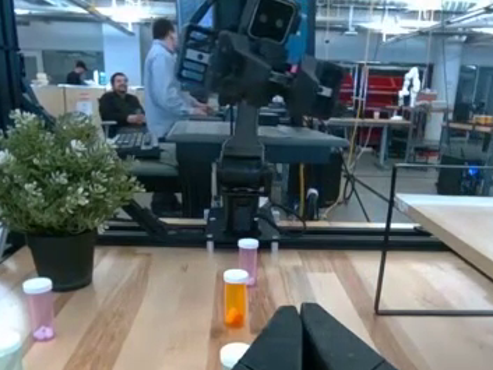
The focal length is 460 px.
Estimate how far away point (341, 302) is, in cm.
60.2
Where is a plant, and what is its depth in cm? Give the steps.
Pixel: (55, 183)
Edge pixels: (6, 131), (92, 228)
Apparent span = √((92 − 6)² + (228 − 131)²) = 130 px
Physical span ≈ 15.3 cm
Depth = focal length × physical span ÷ apparent span = 460 × 15.3 ÷ 130 = 54.1 cm
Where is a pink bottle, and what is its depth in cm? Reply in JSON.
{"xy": [37, 286], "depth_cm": 46.3}
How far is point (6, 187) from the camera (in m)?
0.513
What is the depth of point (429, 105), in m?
4.303
